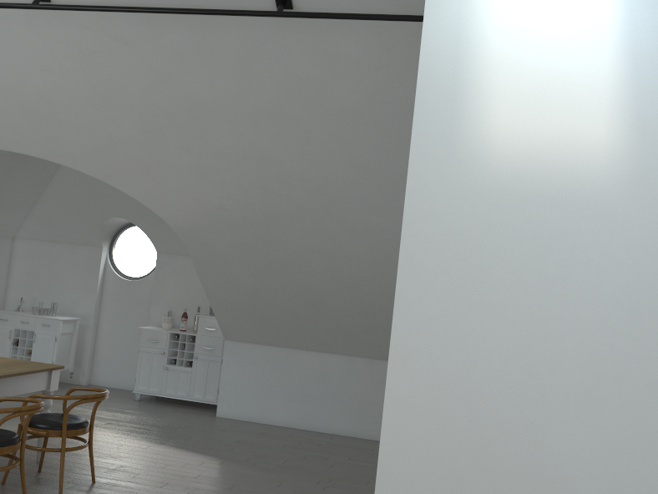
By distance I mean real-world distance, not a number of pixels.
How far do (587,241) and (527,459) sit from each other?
0.98m

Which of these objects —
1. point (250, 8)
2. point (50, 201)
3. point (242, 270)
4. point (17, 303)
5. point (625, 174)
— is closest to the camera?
point (625, 174)

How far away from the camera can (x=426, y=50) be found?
135 inches

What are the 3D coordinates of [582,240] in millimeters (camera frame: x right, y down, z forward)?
(1109, -29, 3200)

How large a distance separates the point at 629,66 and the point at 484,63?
2.06 feet

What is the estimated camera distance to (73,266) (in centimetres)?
1029

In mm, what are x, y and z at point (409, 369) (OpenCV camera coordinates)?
(365, 554, 3337)

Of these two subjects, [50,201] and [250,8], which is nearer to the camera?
[250,8]

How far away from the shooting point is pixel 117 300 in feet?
33.6

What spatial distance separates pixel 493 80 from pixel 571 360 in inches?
51.0

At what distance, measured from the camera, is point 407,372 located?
334 centimetres

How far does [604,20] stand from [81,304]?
28.0ft

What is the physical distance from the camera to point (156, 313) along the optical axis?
392 inches

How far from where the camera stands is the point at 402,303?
11.0ft

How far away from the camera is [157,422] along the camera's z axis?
27.0 ft

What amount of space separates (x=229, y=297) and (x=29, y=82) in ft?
9.98

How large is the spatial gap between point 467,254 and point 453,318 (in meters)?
0.29

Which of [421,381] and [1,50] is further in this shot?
[1,50]

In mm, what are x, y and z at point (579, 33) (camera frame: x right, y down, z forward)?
(1123, -957, 3264)

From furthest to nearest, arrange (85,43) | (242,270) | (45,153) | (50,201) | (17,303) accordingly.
(17,303) → (50,201) → (242,270) → (45,153) → (85,43)

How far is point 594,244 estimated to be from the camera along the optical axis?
3.19 m

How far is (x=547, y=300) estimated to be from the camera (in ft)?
10.5

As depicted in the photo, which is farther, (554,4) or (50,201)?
(50,201)
